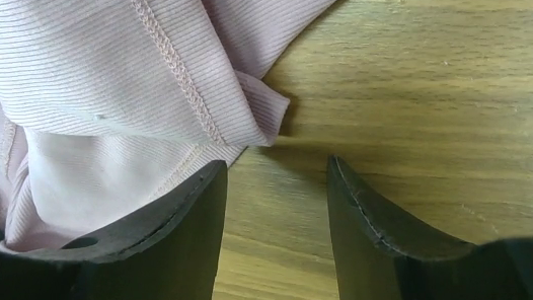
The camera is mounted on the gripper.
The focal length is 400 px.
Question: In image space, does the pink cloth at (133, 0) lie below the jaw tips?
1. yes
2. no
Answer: 2

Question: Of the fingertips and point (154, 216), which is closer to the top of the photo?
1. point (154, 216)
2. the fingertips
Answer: 2

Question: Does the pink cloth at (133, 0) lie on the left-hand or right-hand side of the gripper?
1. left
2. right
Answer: 1

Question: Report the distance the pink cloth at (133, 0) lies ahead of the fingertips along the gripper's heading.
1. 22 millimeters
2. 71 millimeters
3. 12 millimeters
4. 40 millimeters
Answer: 1

